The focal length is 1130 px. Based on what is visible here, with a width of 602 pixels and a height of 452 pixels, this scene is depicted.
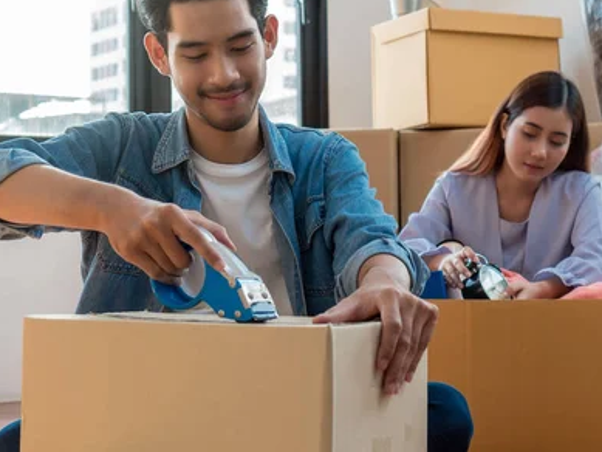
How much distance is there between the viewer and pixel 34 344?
0.98m

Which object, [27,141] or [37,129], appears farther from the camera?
[37,129]

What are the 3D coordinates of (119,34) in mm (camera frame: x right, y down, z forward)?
(-588, -622, 3698)

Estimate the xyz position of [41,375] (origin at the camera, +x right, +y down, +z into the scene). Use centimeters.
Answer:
(-22, 13, 98)

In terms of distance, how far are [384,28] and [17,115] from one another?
46.4 inches

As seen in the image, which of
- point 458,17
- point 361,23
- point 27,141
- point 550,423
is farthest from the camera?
point 361,23

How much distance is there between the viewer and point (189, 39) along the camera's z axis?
1266 mm

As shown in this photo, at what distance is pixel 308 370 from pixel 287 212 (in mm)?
461

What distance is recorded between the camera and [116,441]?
941 millimetres

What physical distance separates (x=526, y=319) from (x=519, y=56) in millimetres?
1227

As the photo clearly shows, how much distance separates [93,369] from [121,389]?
0.03 m

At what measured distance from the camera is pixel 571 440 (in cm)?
216

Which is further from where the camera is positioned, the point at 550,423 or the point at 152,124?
the point at 550,423

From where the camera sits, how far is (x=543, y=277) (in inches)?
92.3

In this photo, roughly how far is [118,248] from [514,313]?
51.6 inches

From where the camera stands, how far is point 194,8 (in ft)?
4.16

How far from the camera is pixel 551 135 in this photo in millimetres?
2437

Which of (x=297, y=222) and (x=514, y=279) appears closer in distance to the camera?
(x=297, y=222)

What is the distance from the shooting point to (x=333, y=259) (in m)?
1.30

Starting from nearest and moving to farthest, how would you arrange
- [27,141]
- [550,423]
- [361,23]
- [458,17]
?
[27,141] < [550,423] < [458,17] < [361,23]

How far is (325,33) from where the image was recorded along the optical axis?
386 cm

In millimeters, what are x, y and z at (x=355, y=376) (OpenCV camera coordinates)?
(43, 121, 906)

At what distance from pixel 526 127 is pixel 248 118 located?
1268mm
